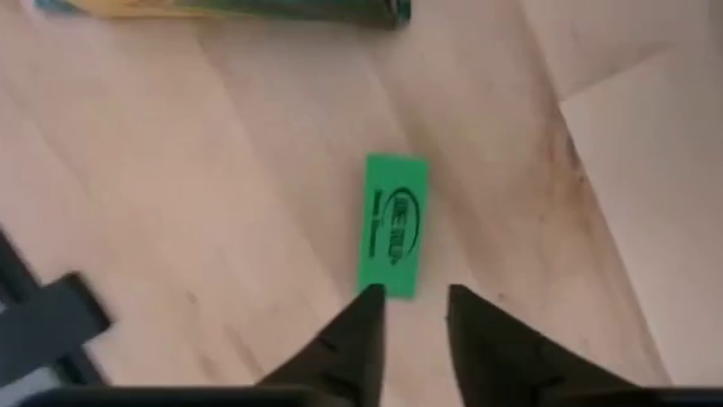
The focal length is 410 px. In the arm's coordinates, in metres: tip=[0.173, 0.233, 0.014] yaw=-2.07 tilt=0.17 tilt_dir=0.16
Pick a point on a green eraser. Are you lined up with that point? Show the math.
Green eraser: pixel (394, 224)
Spot straight below the gripper: (421, 269)
Gap right in the image ≈ -0.009 m
Gap up in the image ≈ 0.016 m
Image right, in the arm's axes = (cos(yaw), sin(yaw)) = (cos(-2.07), sin(-2.07)) = (-0.479, -0.878)
Image up, in the arm's axes = (-sin(yaw), cos(yaw)) = (0.878, -0.479)
Move = gap right × image right + gap up × image up = -0.009 × (-0.479, -0.878) + 0.016 × (0.878, -0.479) = (0.018, 0.000) m
New position = tip + move = (0.173, 0.233) + (0.018, 0.000) = (0.191, 0.233) m
Length of the move = √(0.018² + 0.000²) = 0.018 m
Lined up (within 0.02 m)? 0.018 < 0.02, so yes
